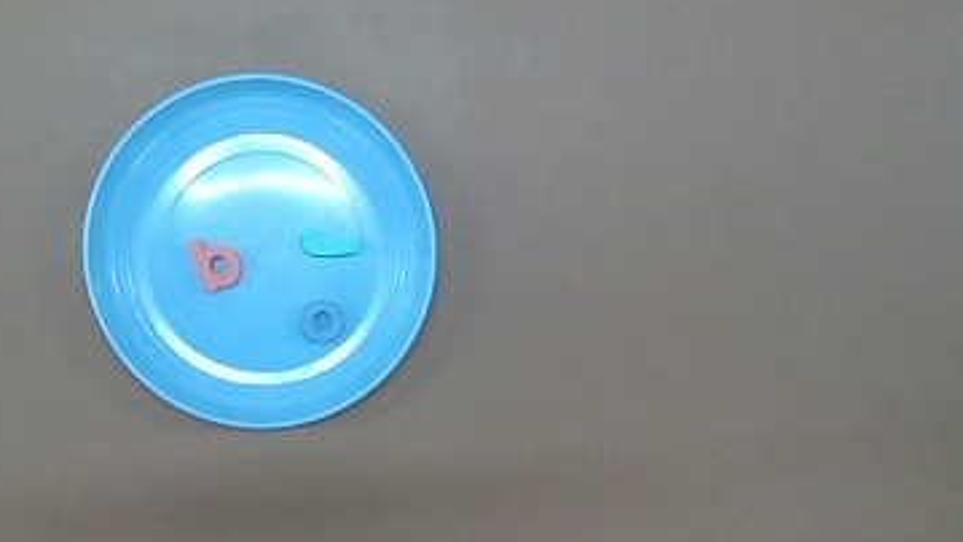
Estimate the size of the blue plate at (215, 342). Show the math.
Real size ≈ 19.8 cm
Edge pixels: (261, 76), (261, 430)
Size in pixels = 430 − 76 = 354 px
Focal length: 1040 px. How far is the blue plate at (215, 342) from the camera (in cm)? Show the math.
Depth = focal length × real size / size in pixels = 1040 × 19.8 / 354 = 58.2 cm
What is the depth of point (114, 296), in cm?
58.8
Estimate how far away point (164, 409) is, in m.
0.616
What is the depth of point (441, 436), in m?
0.624
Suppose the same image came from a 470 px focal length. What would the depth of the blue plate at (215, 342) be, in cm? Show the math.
Depth = focal length × real size / size in pixels = 470 × 19.8 / 354 = 26.3 cm
